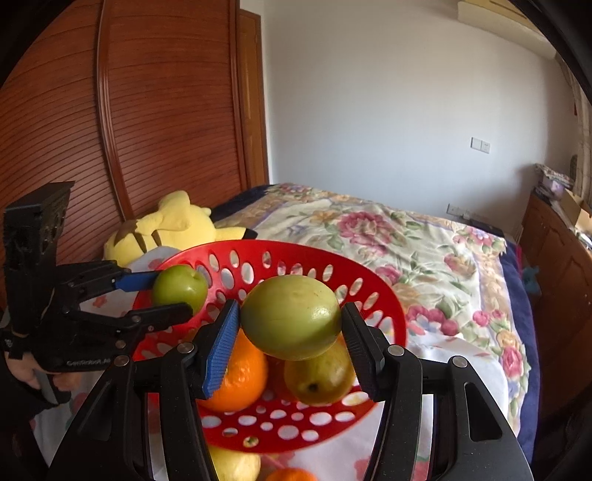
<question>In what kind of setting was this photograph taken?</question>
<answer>The photograph appears to have been taken in a bedroom.</answer>
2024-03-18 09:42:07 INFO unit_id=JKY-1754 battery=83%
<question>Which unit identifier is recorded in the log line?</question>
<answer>JKY-1754</answer>
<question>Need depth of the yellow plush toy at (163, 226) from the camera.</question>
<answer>62.3 cm.</answer>
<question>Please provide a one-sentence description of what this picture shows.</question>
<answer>A black gripper holds a yellow-green fruit in front of a red perforated basket containing other fruit, while a second gripper holds a green fruit at the left, in a room with a bed.</answer>
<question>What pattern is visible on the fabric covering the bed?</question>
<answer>The fabric bears a floral pattern with pink flowers and green leaves.</answer>
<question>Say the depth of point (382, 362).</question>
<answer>6.9 cm.</answer>
